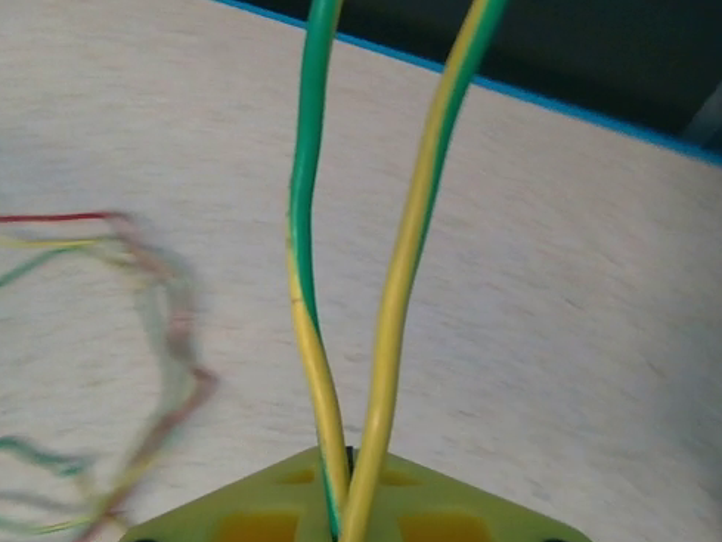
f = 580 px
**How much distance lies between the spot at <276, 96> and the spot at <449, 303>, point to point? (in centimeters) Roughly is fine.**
I'd say 20 centimeters.

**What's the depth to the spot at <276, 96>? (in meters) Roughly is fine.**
Around 0.42 meters.

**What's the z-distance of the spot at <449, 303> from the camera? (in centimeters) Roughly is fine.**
Approximately 35 centimeters.

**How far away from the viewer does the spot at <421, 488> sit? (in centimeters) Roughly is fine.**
I'd estimate 8 centimeters.

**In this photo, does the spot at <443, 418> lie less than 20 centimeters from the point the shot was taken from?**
no

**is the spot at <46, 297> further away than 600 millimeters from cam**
no

